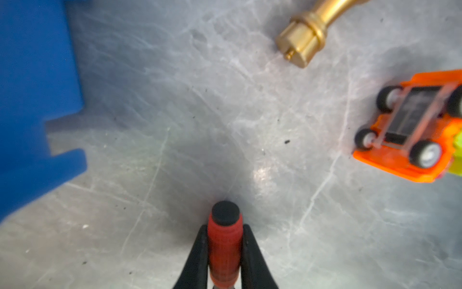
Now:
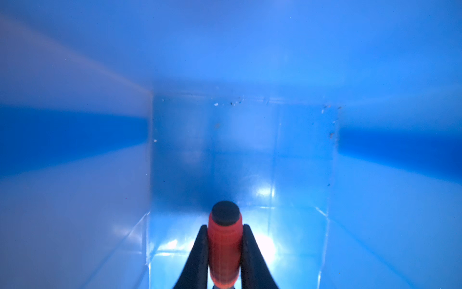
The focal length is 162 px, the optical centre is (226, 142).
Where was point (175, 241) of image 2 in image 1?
out of view
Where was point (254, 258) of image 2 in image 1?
on the gripper
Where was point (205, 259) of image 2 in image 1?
on the gripper
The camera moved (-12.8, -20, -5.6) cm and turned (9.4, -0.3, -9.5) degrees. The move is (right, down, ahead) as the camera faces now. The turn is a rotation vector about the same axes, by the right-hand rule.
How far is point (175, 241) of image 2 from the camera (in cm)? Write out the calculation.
In image 1: out of view, so can't triangulate
Depth by eye ≈ 11.6 cm
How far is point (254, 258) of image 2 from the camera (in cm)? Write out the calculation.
In image 1: it moves with the camera, so can't triangulate
Depth by eye ≈ 6.5 cm
